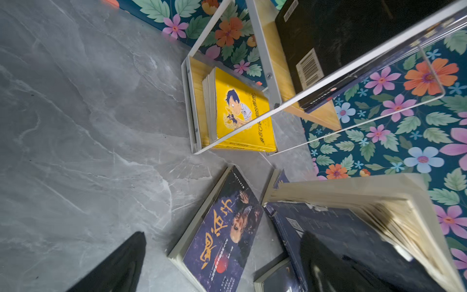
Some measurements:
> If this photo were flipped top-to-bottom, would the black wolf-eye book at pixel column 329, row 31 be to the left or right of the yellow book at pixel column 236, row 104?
Right.
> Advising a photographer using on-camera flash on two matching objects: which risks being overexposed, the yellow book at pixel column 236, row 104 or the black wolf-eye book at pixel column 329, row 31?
The black wolf-eye book.
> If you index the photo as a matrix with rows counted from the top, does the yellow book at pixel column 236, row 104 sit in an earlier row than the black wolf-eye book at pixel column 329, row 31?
No.
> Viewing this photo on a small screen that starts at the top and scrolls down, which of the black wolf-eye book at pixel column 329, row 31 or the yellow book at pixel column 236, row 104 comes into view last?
The yellow book.
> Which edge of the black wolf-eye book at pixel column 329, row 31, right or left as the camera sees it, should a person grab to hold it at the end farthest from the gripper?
Right.
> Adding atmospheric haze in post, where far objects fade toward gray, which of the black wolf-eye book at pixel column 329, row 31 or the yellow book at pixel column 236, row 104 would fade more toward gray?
The yellow book.
